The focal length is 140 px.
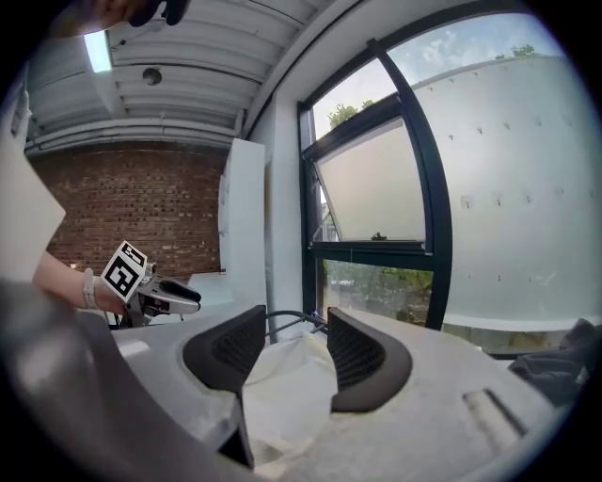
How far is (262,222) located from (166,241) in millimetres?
1414

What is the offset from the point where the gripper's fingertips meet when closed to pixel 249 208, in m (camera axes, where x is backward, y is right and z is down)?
(-0.834, -0.316, -0.270)

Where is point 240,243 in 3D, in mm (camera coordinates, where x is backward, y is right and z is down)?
(-905, -373, 21)

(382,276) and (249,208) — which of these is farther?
(249,208)

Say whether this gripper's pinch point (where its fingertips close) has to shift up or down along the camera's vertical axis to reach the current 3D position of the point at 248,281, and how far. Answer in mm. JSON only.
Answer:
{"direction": "down", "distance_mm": 233}

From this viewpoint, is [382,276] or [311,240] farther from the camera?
[311,240]

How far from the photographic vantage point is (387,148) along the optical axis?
0.692m

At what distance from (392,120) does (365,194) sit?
510mm

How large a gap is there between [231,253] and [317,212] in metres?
0.750

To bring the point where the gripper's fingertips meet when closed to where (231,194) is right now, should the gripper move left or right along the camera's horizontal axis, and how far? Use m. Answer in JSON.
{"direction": "left", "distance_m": 0.422}

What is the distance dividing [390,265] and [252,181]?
3.300ft

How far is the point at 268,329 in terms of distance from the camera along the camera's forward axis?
101.4 centimetres

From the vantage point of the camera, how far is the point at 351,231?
1150 millimetres

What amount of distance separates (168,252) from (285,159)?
1.720 meters

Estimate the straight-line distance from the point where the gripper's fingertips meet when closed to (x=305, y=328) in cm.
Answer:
117.6

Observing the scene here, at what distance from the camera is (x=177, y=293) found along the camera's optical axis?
0.263m

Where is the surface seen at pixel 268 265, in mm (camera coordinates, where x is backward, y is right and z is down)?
(-1072, -217, 198)

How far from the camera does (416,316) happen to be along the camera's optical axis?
577 millimetres

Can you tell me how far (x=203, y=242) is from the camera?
166.8 centimetres

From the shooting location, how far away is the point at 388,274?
73.7 centimetres

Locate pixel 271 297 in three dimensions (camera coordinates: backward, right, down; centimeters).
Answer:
(-105.4, -19.8, 44.9)

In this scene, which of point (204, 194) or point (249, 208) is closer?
point (249, 208)

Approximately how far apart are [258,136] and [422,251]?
6.053ft

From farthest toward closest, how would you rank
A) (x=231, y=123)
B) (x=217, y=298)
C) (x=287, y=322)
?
1. (x=231, y=123)
2. (x=287, y=322)
3. (x=217, y=298)

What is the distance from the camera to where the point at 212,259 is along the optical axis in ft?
5.671

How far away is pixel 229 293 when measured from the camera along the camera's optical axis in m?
0.984

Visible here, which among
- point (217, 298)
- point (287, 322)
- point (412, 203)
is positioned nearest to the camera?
point (412, 203)
